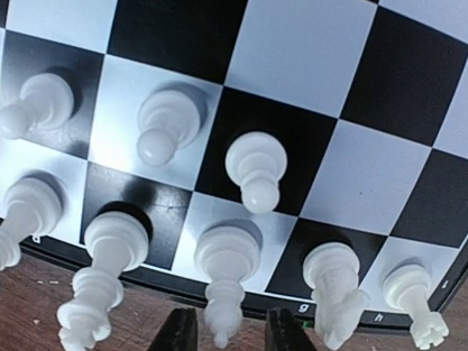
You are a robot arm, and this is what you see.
Question: How far across, left or right, is the board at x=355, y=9 from the jaws? [cm] No need to be exact. Tell me briefly.
Answer: It comes to 3 cm to the right.

Question: Should the gripper go up or down in the onboard camera view so it's aimed squarely at the board? Tell me briefly.
Answer: Needs to go up.

Question: For this image, determine the depth of the board. [cm] No need to be exact. Tell me briefly.
Answer: The depth is 9 cm.

